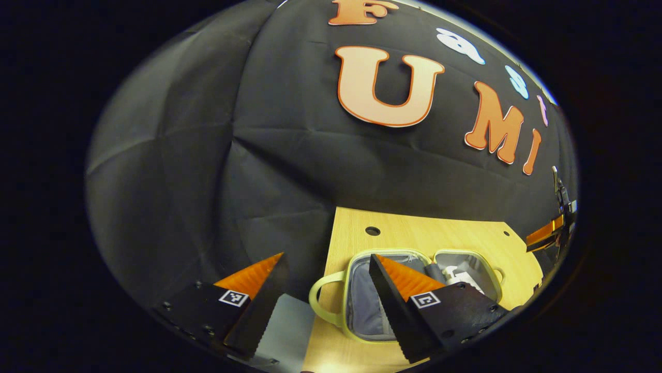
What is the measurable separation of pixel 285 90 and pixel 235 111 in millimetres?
202

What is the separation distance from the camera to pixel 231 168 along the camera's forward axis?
1.701ft

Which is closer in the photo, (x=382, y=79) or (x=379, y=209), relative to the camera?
(x=382, y=79)

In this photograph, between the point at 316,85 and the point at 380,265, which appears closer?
the point at 380,265

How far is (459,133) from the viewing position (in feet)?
1.342

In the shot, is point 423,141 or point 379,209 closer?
point 423,141

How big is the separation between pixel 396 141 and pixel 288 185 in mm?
426

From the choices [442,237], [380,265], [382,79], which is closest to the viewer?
[380,265]

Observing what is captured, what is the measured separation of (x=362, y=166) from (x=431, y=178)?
26.9 cm

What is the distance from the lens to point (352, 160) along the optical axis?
0.551 m

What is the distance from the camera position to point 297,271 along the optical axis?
0.747m

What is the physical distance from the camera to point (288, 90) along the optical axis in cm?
43.5

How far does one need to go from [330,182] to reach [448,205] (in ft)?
1.753

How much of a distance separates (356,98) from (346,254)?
21.34 inches

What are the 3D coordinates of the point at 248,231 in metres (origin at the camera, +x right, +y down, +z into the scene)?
(-0.345, 0.200, 0.621)

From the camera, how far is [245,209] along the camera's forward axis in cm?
58.3

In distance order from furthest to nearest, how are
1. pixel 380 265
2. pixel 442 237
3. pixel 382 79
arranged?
pixel 442 237
pixel 382 79
pixel 380 265

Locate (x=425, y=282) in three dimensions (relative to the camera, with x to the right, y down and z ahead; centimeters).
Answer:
(6.5, 7.1, 8.2)

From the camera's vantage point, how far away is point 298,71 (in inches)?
15.85

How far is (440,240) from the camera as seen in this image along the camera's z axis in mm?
541

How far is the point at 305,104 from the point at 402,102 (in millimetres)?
302

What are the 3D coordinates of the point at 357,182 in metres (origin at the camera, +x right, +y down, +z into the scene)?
(0.102, -0.032, 0.605)

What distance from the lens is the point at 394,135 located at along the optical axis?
1.561 feet
